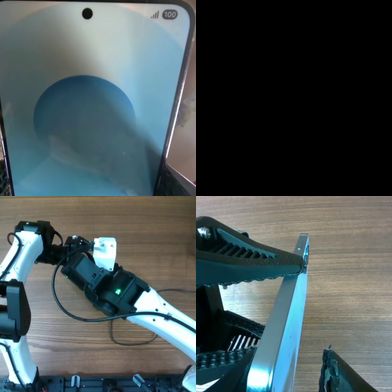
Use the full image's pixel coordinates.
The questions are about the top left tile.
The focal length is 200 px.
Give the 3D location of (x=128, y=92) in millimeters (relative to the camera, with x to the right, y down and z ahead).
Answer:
(11, -2, 75)

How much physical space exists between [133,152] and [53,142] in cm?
3.3

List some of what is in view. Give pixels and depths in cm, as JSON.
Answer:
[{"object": "phone", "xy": [83, 106], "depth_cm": 7.6}]

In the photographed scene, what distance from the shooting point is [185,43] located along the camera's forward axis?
0.227 feet

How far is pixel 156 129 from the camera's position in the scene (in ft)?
0.264

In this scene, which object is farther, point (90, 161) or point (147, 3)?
point (90, 161)

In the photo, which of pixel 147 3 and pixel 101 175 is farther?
pixel 101 175

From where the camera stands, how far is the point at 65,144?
0.081 m

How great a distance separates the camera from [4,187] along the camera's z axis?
0.090m

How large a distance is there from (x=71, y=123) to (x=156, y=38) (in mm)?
43

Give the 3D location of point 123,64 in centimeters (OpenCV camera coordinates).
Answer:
(0.9, -1.2, 7.1)

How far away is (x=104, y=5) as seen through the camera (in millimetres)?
64

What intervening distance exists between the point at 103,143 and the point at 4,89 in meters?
0.043

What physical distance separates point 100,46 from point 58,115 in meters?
0.030

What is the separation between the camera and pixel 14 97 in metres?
0.073

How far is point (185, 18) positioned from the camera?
0.218 feet

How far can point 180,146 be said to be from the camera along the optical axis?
242.9 centimetres
